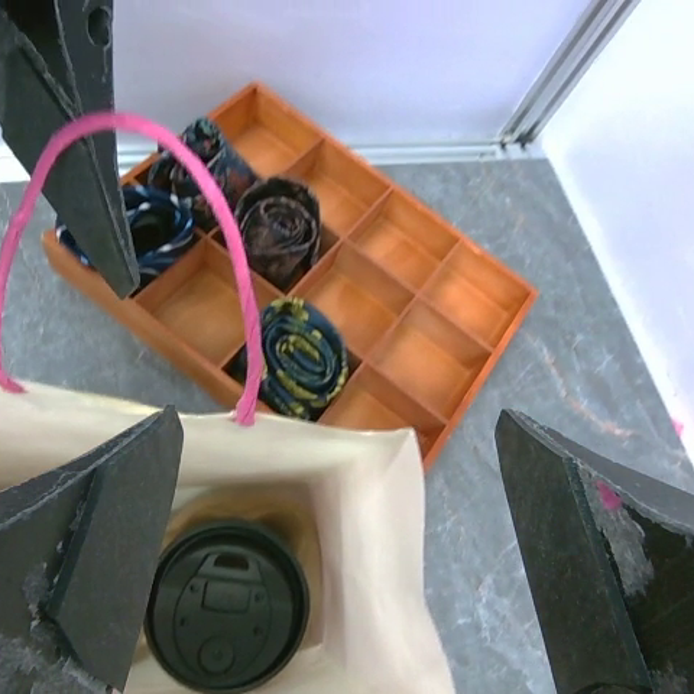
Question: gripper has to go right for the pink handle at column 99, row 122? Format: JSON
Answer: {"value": false}

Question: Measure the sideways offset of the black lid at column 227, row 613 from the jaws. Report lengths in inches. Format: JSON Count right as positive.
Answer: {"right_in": -2.3}

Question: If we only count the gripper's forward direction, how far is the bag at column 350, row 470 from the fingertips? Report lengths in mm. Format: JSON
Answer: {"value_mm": 28}

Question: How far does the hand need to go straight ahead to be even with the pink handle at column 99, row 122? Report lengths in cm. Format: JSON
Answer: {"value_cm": 7.0}

